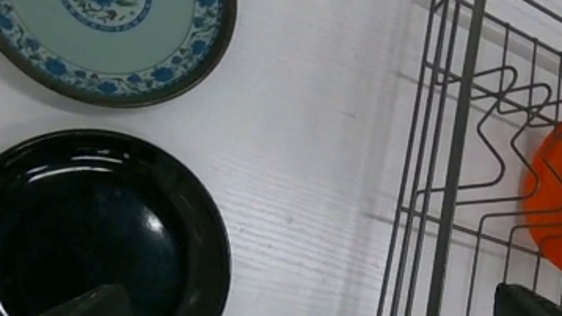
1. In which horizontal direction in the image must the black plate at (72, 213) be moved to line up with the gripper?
right
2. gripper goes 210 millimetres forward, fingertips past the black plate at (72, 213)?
yes
